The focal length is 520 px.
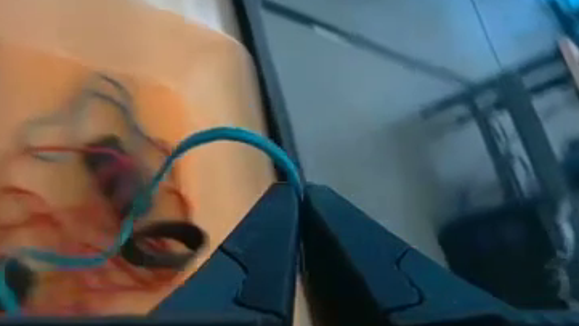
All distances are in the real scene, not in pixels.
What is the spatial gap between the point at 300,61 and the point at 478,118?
55.53 inches

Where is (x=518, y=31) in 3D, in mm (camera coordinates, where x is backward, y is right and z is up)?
(-4005, 1741, 1005)

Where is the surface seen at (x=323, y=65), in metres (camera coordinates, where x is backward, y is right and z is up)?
(-2.437, 0.155, 0.460)

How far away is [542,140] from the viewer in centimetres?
295.7

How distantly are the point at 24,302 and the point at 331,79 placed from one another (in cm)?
226.4

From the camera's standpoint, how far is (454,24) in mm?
4269

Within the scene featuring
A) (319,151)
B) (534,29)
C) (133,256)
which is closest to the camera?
(133,256)

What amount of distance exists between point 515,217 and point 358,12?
1.367 meters

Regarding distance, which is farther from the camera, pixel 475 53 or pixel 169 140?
pixel 475 53

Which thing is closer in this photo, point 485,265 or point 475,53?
point 485,265

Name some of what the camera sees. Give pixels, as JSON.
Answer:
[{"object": "teal rubber band", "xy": [215, 134]}]

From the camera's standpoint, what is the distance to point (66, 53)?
328 millimetres

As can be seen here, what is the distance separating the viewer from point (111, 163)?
0.329m

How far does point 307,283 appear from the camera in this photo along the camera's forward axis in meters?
0.099

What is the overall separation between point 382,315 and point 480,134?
357.2cm

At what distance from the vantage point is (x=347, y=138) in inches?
93.21

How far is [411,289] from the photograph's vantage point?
67 millimetres

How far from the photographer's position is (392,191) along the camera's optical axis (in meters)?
2.501
